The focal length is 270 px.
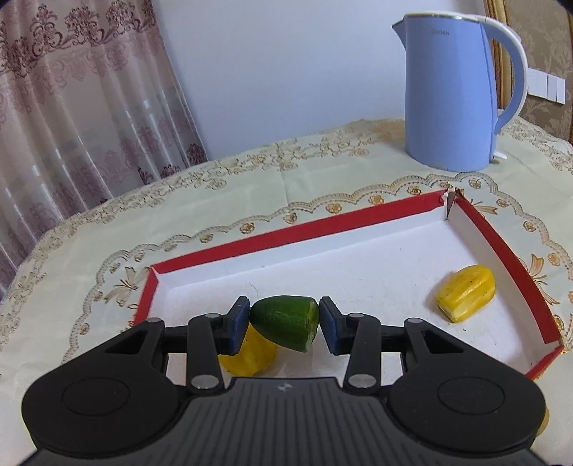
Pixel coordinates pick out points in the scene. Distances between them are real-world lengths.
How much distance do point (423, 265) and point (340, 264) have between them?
7.7 centimetres

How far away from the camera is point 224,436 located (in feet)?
0.142

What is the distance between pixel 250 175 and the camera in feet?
1.412

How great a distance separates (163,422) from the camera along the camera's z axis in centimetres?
4.4

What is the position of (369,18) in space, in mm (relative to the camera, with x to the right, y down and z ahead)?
(322, -835, 726)

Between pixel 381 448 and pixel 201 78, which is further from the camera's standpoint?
pixel 201 78

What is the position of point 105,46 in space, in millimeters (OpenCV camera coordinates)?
(-718, -768, 679)

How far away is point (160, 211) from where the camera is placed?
1.347 ft

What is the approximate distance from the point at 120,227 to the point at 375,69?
103.4 cm

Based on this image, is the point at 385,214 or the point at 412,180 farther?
the point at 412,180

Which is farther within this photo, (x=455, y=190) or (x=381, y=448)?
(x=455, y=190)

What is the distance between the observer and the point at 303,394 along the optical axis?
5.7 centimetres

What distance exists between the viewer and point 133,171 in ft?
3.071

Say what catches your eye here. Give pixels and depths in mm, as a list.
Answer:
- red-walled white tray (294, 229): 246 mm

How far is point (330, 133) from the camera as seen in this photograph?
0.508m

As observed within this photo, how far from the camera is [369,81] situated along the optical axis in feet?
2.984

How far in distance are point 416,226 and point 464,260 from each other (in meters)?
0.062

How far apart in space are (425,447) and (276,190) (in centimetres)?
35.9
